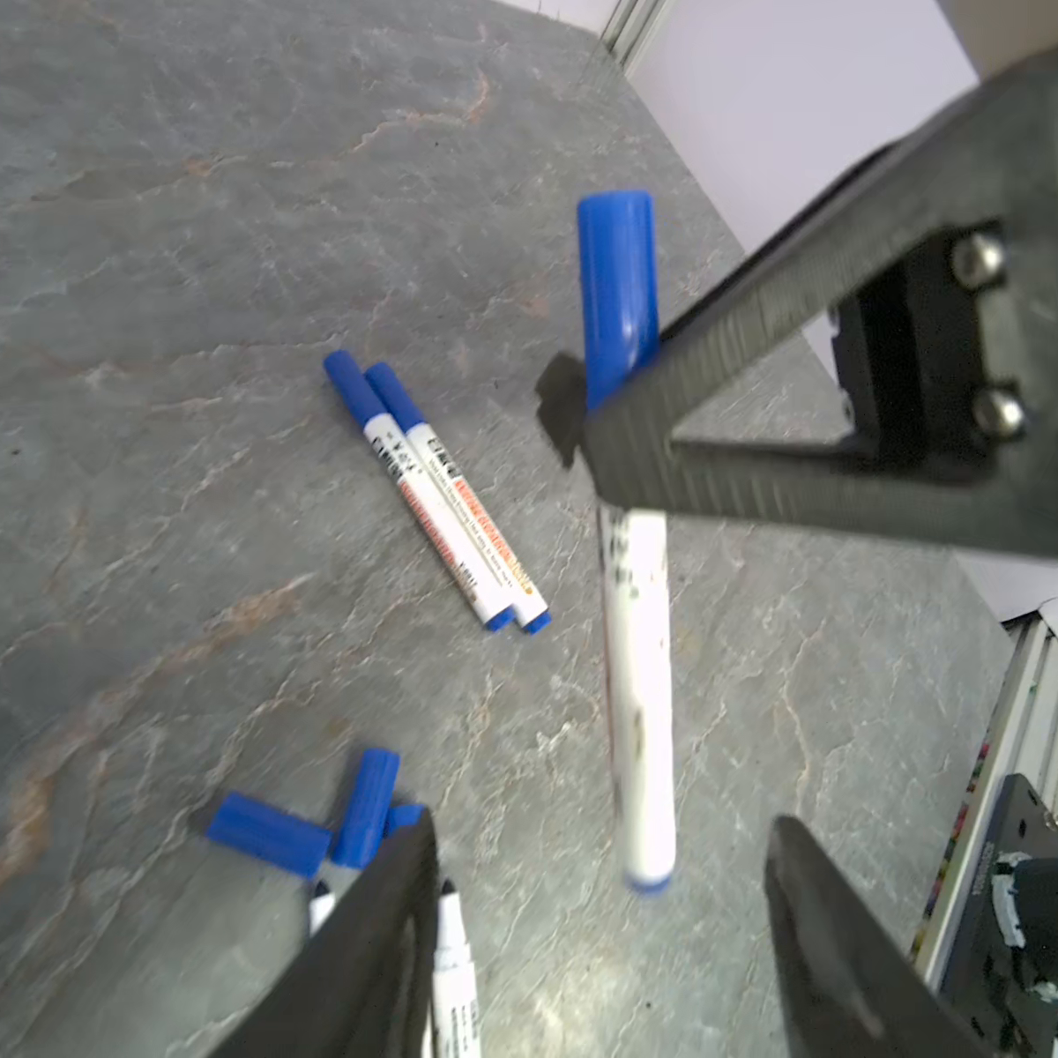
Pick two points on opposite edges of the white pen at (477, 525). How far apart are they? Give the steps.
True size ≈ 13.5 cm
Opposite edges: (378, 364), (541, 627)
Size in the image = √((541 - 378)² + (627 - 364)²) = 309 px
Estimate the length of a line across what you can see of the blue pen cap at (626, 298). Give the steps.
True size ≈ 1.2 cm
Opposite edges: (582, 301), (656, 297)
Size in the image = √((656 - 582)² + (301 - 297)²) = 74 px
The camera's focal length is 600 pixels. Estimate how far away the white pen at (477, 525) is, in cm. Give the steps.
Distance = focal length × true size / size in the image = 600 × 13.5 / 309 = 26.2 cm
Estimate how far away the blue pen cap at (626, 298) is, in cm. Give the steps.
Distance = focal length × true size / size in the image = 600 × 1.2 / 74 = 9.7 cm
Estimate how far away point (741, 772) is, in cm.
30.2
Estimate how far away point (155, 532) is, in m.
0.209
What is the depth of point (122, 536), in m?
0.203
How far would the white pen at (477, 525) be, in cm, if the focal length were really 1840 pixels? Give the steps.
Distance = focal length × true size / size in the image = 1840 × 13.5 / 309 = 80.4 cm
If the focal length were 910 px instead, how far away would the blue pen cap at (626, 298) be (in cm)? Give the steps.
Distance = focal length × true size / size in the image = 910 × 1.2 / 74 = 14.8 cm
